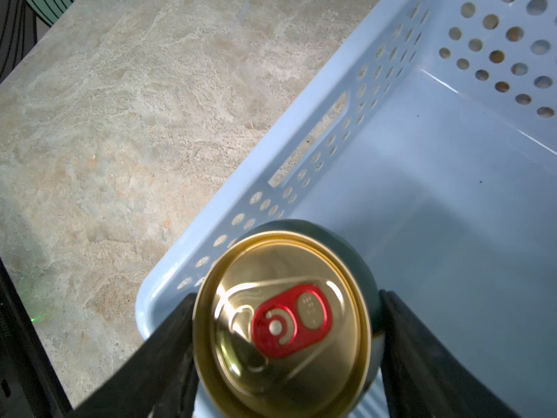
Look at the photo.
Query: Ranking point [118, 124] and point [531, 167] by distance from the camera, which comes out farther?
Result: For point [118, 124] versus point [531, 167], the deeper object is point [118, 124].
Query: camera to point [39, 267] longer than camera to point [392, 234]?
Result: Yes.
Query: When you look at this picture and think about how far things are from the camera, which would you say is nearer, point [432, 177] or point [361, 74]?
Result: Out of point [432, 177] and point [361, 74], closest to the camera is point [361, 74].
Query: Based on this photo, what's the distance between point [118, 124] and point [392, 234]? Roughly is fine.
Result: The estimated distance from point [392, 234] to point [118, 124] is 29cm.
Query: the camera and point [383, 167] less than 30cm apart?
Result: Yes.
